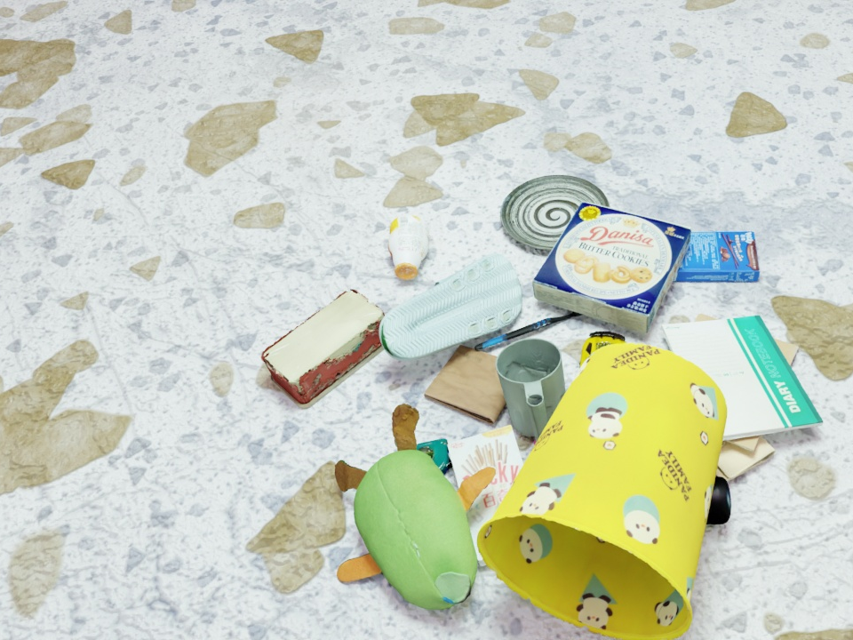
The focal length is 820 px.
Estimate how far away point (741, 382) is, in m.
1.077
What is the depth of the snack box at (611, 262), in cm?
120.2
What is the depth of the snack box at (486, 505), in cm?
99.3
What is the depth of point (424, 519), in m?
0.910
